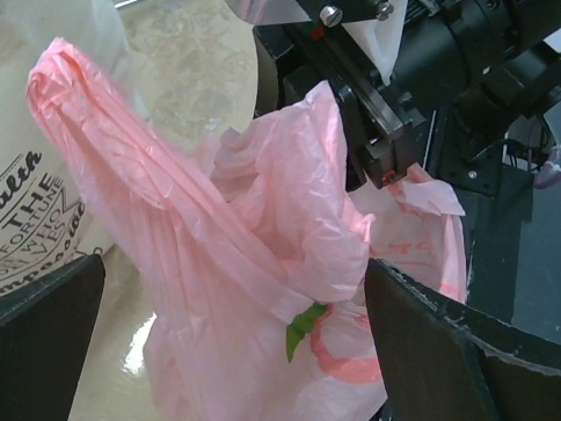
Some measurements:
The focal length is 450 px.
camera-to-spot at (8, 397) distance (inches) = 3.5
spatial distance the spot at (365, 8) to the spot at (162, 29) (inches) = 19.6
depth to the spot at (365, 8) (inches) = 4.6
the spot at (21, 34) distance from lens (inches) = 6.9
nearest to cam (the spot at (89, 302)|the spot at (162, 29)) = spot at (89, 302)
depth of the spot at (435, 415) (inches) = 3.7
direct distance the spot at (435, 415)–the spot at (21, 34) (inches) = 7.7
